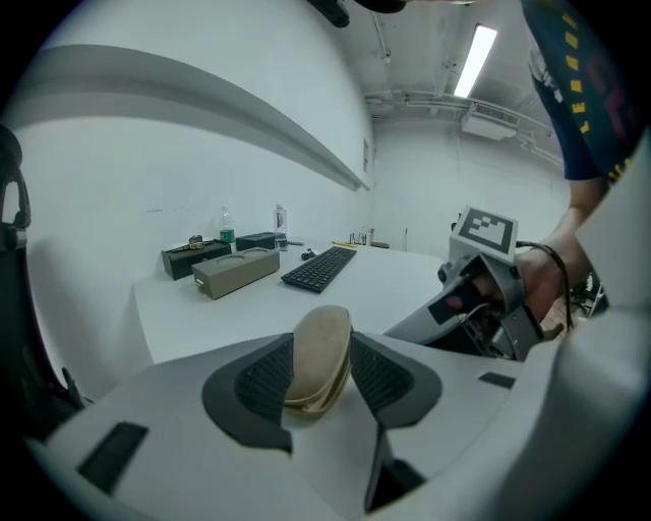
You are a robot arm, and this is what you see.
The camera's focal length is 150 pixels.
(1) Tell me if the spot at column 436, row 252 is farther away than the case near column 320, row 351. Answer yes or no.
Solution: Yes
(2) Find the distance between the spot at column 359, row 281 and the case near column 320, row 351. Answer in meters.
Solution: 0.344 m
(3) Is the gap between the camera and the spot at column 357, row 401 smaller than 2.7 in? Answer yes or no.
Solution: No
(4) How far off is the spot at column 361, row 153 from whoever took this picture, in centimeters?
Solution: 204.4 cm
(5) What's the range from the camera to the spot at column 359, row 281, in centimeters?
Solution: 47.2 cm
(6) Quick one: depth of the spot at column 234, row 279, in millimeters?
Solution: 360 mm
